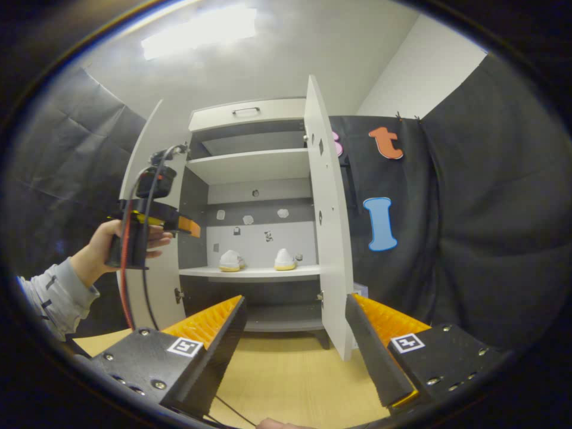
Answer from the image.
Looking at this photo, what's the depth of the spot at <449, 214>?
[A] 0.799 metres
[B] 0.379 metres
[A]

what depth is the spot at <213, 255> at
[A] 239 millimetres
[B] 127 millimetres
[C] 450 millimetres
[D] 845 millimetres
[D]

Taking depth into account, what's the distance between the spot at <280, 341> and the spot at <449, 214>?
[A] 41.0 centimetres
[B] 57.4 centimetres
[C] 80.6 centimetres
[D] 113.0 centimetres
[D]

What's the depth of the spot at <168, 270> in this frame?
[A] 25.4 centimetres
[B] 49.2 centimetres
[B]

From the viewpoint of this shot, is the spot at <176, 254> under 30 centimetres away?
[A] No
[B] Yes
[A]

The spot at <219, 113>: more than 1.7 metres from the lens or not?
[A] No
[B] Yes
[A]

